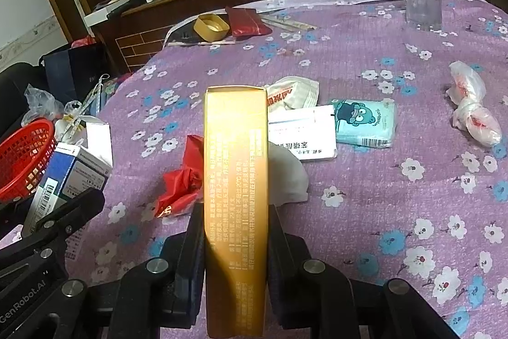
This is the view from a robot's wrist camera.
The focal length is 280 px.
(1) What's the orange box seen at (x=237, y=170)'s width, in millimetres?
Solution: 23
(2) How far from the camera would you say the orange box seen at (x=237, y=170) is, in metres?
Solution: 0.101
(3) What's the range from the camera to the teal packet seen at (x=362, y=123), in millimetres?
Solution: 251
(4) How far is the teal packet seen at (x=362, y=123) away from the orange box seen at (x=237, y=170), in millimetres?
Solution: 197
